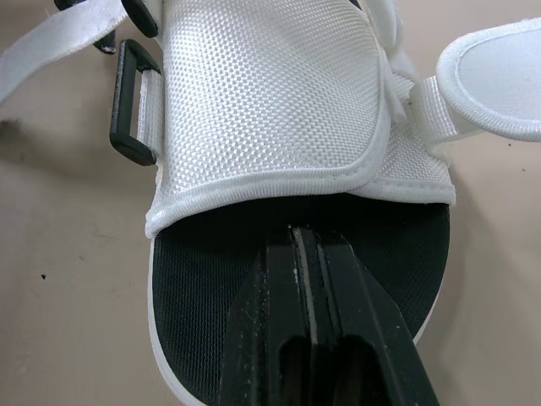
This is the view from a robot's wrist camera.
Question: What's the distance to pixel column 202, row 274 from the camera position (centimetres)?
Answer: It's 9.6 centimeters away.

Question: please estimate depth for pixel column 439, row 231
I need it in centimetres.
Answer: 11.7 centimeters.

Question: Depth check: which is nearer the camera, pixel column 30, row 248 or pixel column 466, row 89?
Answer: Pixel column 466, row 89, I think.

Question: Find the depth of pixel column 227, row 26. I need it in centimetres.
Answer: Its depth is about 10.1 centimeters.

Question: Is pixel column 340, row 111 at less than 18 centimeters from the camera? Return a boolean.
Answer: True

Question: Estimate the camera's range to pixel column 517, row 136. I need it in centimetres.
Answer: Pixel column 517, row 136 sits about 8.5 centimeters away.

